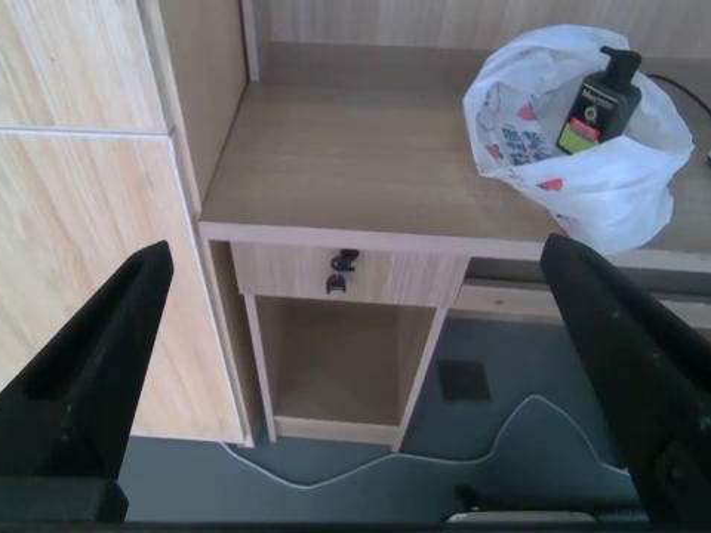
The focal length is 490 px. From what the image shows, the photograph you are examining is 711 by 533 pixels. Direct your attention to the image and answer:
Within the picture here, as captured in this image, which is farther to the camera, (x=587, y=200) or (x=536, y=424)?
(x=536, y=424)

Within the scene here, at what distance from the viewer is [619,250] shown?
520 millimetres

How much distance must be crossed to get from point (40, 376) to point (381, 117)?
2.078ft

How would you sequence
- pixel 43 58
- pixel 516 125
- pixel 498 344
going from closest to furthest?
pixel 43 58, pixel 516 125, pixel 498 344

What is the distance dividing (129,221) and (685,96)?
0.783m

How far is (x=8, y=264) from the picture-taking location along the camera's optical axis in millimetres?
559

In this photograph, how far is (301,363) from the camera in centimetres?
100.2

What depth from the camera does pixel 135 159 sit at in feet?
1.487

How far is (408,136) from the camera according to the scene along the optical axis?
25.32 inches

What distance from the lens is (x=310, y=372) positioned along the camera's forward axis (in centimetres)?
99.2

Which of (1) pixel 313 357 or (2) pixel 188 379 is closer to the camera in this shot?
(2) pixel 188 379

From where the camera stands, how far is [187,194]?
0.495 m

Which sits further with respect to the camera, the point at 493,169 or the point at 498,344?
the point at 498,344

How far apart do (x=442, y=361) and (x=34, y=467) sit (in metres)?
1.124

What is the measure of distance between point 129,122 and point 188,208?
108mm

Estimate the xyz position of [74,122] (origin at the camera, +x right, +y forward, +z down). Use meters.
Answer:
(-0.256, 0.424, -0.132)

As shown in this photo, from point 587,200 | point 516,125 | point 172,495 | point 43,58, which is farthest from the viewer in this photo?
point 172,495

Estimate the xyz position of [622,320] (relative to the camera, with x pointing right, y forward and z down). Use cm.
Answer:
(5.3, 10.2, 1.1)

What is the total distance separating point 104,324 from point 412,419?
1.023m

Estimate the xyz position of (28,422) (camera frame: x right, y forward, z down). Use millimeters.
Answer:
(-51, 71, 24)

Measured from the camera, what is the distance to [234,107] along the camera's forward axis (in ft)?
2.126

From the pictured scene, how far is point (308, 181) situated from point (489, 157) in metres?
0.216

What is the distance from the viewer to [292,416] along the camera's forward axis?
0.936 m
